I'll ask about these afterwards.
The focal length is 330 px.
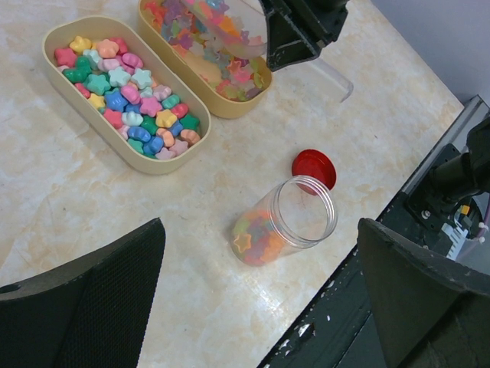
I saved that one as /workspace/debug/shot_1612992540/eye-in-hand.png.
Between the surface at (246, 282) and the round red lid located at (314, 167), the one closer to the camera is the surface at (246, 282).
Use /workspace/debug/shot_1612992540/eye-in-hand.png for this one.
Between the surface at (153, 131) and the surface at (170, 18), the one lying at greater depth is the surface at (170, 18).
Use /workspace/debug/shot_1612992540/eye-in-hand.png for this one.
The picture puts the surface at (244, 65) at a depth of 45.4 cm.
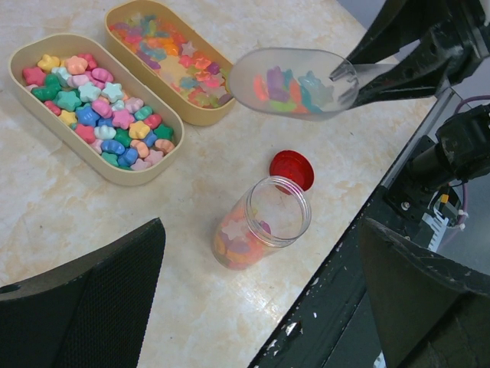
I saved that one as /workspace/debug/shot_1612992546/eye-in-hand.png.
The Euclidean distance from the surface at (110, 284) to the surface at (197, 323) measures 27.0 cm.
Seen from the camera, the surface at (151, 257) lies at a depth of 13.1 cm.
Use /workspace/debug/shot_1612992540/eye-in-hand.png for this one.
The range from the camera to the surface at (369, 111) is 55.2 cm.
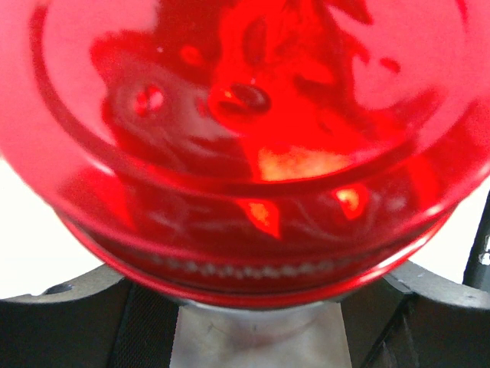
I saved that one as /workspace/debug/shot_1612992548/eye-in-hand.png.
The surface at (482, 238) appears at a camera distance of 14.7 cm.
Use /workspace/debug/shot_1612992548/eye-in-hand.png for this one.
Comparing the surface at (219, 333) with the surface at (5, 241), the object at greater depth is the surface at (5, 241).
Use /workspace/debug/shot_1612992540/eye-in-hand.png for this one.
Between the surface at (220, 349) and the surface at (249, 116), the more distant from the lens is the surface at (249, 116).
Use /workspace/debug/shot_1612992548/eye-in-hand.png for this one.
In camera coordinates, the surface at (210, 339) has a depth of 13.5 cm.
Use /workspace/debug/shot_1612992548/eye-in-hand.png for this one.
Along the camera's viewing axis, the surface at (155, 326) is 10.0 cm out.
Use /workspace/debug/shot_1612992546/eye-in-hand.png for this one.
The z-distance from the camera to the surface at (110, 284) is 9.6 cm.
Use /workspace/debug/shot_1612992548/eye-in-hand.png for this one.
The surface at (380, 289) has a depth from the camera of 8.7 cm.
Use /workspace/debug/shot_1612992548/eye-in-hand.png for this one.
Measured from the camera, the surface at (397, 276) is 8.5 cm away.
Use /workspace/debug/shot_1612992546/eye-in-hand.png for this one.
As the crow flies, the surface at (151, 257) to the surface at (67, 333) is 5.6 cm.
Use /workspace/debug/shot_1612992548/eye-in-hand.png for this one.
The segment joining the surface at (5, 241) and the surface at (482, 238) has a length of 22.1 cm.
